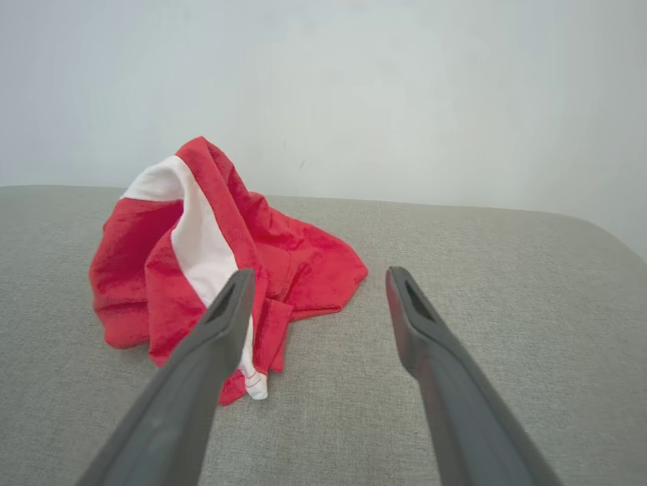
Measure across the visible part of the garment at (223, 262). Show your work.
Real size ≈ 15.6 cm
Endpoints: (152, 359), (267, 204)
Size in the image = √((267 − 152)² + (359 − 204)²) = 193 px
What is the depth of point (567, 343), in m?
0.271
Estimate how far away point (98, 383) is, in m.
0.236
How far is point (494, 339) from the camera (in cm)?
27.0
